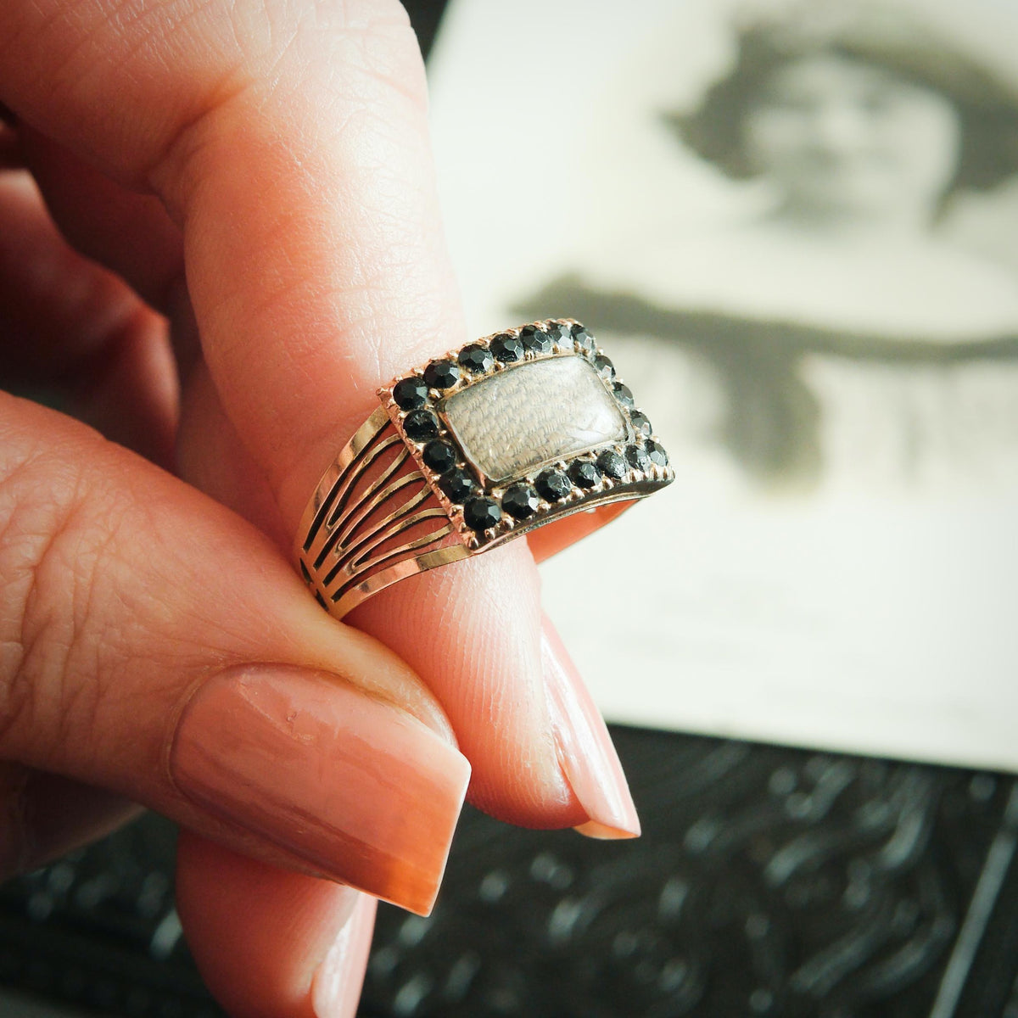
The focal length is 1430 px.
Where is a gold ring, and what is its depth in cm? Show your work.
Location: (478, 462)
Opposite edges: (295, 550), (628, 388)
Size in the image = sqrt((628 - 295)^2 + (550 - 388)^2) = 370 px
Actual size ≈ 1.9 cm
Distance from the camera = focal length * actual size / size in the image = 1430 * 1.9 / 370 = 7.3 cm
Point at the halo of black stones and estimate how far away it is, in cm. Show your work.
Location: (564, 469)
Opposite edges: (393, 411), (663, 451)
Size in the image = sqrt((663 - 393)^2 + (451 - 411)^2) = 273 px
Actual size ≈ 1.4 cm
Distance from the camera = focal length * actual size / size in the image = 1430 * 1.4 / 273 = 7.3 cm
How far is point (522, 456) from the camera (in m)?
0.072
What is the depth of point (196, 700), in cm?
7.3
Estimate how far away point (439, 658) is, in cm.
7.7
